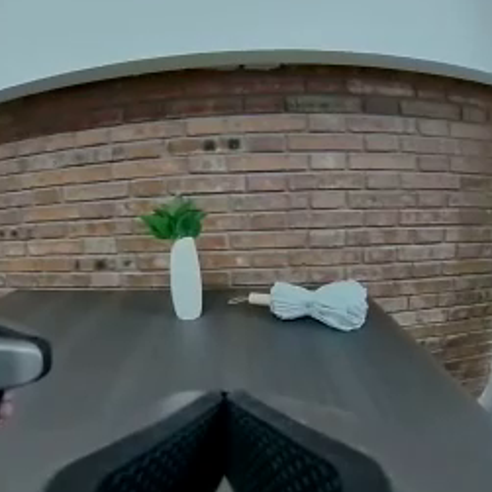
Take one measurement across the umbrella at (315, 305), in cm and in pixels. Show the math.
Actual span ≈ 21.9 cm
Edge pixels: (269, 305), (365, 305)
Span in the image = 365 − 269 = 96 px
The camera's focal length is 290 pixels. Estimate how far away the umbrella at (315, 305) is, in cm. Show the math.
Depth = focal length × actual span / span in the image = 290 × 21.9 / 96 = 66.2 cm
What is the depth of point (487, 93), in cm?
77.5
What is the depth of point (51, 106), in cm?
84.7
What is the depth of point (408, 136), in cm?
82.8
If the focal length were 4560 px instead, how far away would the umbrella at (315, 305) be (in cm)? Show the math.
Depth = focal length × actual span / span in the image = 4560 × 21.9 / 96 = 1040.2 cm
